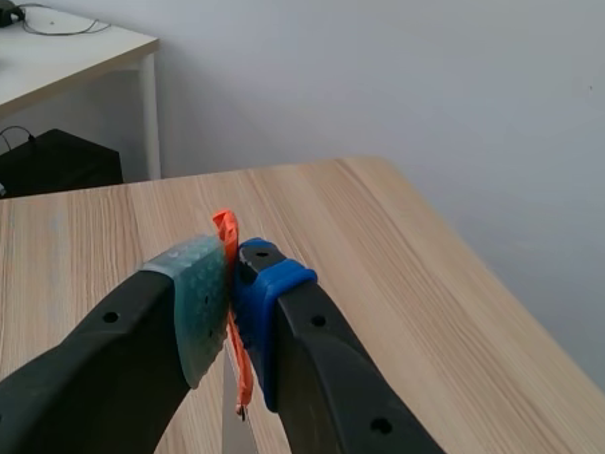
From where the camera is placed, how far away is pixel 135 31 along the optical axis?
120.9 centimetres

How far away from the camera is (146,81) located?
119.7cm

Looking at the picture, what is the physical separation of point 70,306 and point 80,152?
0.858 metres

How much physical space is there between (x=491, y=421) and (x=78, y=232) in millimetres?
506

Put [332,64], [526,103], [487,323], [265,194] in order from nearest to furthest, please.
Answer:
[487,323] → [265,194] → [526,103] → [332,64]

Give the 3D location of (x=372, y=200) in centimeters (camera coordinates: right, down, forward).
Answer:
(9.9, -3.8, 75.2)

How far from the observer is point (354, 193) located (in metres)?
0.760

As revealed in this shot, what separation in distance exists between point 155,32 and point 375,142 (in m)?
0.562

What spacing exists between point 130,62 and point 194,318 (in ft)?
3.747

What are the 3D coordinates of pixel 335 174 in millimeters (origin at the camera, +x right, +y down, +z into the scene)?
(48, -78, 795)

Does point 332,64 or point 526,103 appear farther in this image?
point 332,64

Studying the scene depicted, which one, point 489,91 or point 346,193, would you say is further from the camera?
point 489,91

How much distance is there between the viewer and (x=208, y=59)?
45.28 inches

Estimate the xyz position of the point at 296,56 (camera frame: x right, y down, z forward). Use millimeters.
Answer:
(-13, -336, 1047)

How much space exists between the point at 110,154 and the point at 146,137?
10.3 cm

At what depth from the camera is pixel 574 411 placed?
0.498 metres

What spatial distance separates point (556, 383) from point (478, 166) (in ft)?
1.753

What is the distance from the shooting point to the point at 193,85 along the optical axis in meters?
1.206

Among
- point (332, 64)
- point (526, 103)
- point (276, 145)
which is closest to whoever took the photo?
point (526, 103)

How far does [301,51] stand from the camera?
1037 mm

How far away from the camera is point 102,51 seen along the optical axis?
1104mm

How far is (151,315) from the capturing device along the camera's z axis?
9.0 centimetres

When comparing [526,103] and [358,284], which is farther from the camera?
[526,103]
